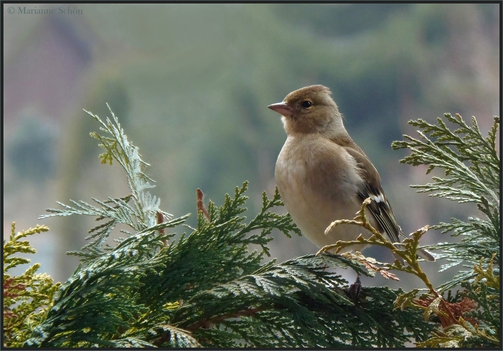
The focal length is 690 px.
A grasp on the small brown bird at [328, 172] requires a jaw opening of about 57 millimetres.
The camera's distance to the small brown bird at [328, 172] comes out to 408 millimetres.
